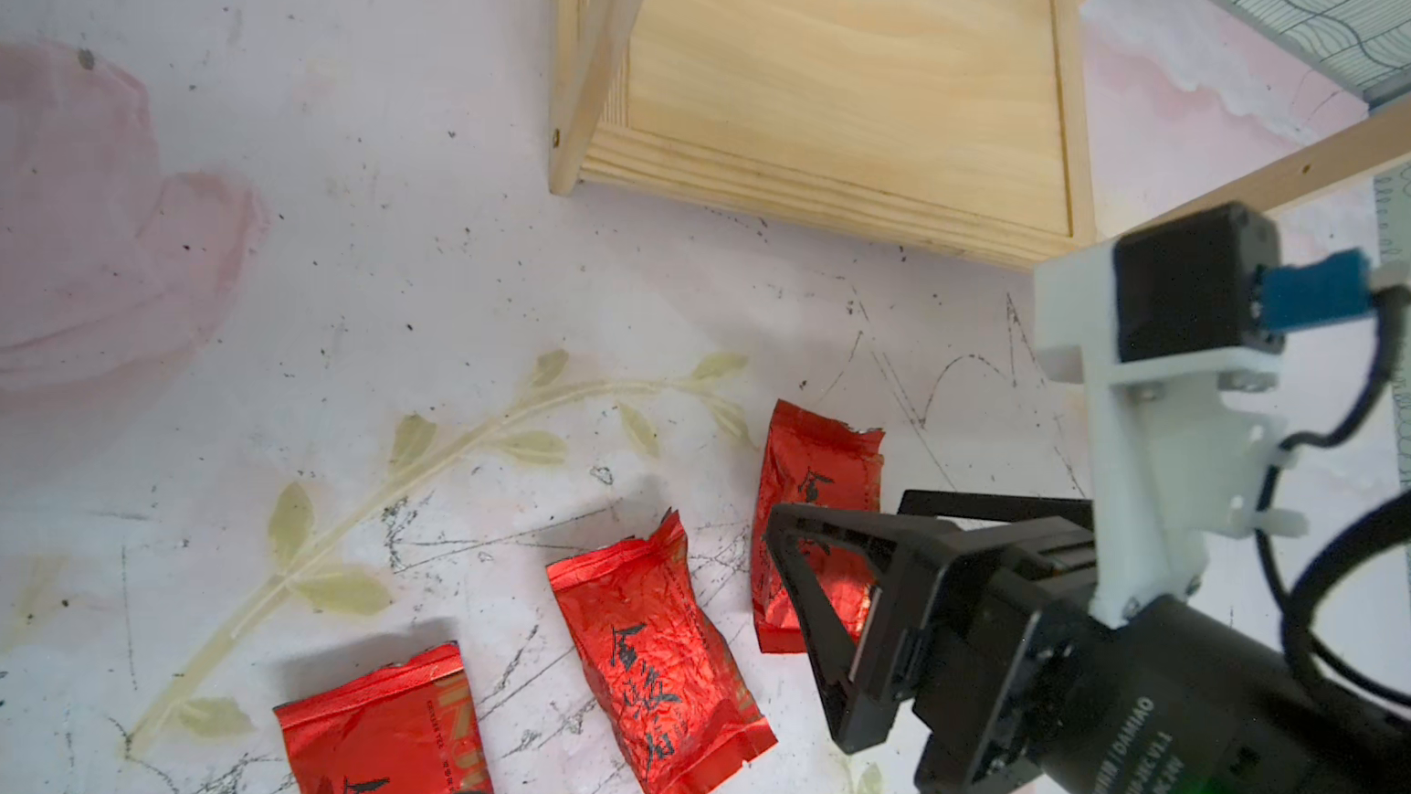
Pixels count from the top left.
**Question:** how wide is the red packet at x=657, y=659, more than 70 mm? Write 1 for yes and 0 for no.
**Answer:** 0

**Question:** How far away from the viewer does the red packet at x=657, y=659 sit?
**Answer:** Its depth is about 219 mm.

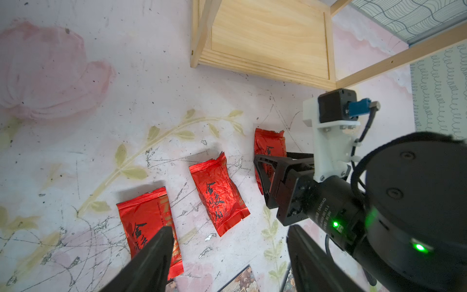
**Question:** How far away from the viewer does the red tea bag at x=270, y=141 sit?
**Answer:** Its depth is about 265 mm.

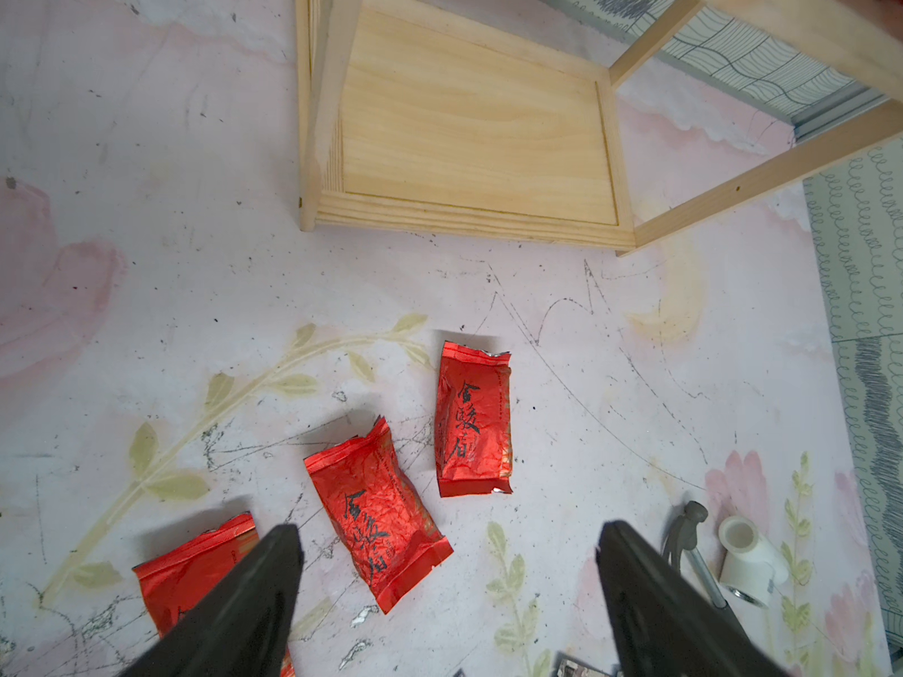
**Question:** How far away from the viewer does the red packet at x=384, y=525 sit?
**Answer:** Its depth is about 226 mm.

